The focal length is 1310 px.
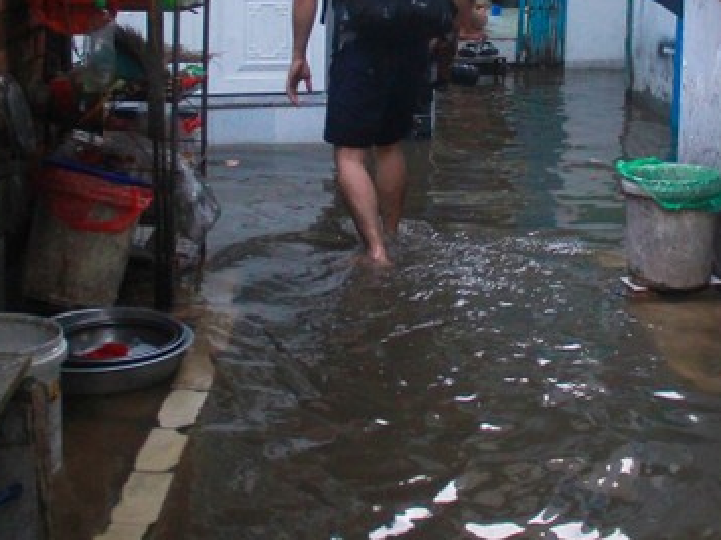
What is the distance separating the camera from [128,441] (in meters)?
4.75

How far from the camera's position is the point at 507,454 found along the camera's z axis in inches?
183

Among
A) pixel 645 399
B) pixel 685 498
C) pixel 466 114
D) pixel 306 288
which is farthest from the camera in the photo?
pixel 466 114

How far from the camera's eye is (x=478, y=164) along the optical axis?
362 inches

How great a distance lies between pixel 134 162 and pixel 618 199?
357cm

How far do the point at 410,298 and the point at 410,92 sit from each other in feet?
3.59

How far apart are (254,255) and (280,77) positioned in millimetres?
3270

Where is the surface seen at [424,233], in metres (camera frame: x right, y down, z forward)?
(0.36, -0.21, 7.42)

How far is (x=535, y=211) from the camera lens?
798 centimetres

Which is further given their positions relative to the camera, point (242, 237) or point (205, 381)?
point (242, 237)

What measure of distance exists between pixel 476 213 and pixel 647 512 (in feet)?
12.6

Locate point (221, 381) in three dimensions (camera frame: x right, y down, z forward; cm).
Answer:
(-55, 44, 532)

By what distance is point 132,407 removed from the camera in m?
5.03

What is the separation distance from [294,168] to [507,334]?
370 centimetres

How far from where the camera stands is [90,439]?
4.76 m

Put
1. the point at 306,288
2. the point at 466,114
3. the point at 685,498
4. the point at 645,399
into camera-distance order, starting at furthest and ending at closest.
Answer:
the point at 466,114 → the point at 306,288 → the point at 645,399 → the point at 685,498

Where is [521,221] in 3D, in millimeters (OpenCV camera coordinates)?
(959, -288, 7723)

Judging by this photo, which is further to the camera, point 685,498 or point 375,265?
point 375,265

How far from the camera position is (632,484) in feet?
14.5

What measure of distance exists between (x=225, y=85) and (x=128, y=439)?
5596 millimetres

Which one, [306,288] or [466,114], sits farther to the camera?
[466,114]

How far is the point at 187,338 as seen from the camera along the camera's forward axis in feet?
17.3

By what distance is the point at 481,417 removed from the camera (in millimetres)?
4957
